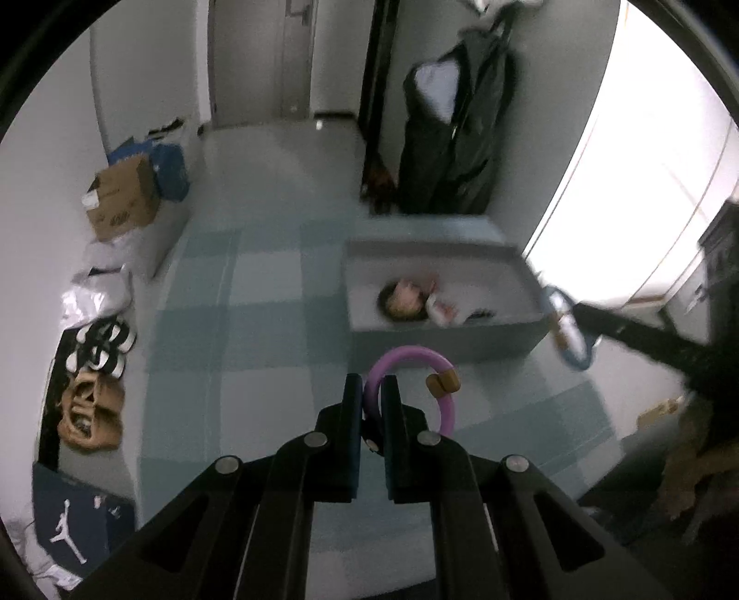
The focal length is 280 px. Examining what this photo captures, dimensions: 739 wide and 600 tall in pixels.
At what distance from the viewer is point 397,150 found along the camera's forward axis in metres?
1.03

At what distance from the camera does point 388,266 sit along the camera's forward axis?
0.27m

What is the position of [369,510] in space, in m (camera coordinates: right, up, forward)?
(0.000, -0.132, 0.159)

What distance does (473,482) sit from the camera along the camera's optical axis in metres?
0.06

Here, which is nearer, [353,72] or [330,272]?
[330,272]

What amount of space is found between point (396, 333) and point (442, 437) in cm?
11.0

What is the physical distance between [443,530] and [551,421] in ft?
0.75

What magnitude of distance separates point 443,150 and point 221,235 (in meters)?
0.42

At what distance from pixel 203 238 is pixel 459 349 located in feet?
1.04

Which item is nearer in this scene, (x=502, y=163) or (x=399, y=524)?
(x=399, y=524)

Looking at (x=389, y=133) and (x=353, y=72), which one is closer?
(x=389, y=133)

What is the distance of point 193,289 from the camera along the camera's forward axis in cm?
25.6

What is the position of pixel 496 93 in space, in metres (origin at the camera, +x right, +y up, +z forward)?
(0.228, 0.394, 0.353)

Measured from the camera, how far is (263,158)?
1.40 meters

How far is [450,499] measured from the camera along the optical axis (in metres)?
0.05

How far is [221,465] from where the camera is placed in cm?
6.4

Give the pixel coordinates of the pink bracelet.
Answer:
(414,388)

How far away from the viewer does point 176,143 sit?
3.015 ft
